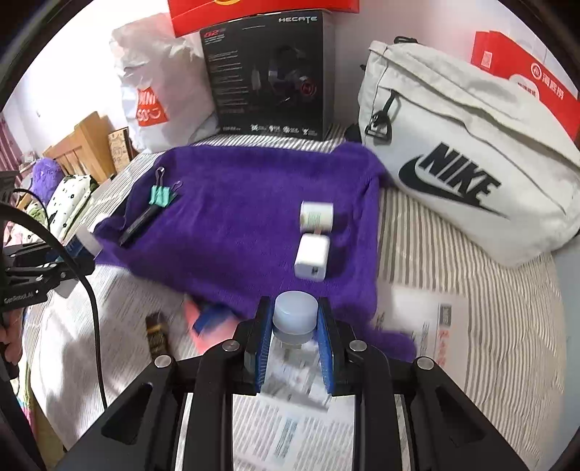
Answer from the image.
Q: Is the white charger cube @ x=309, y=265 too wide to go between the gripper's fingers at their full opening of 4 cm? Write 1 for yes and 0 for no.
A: 0
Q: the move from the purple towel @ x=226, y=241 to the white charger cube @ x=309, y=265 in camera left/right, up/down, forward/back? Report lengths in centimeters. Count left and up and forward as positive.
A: -8.5, -2.2, -4.8
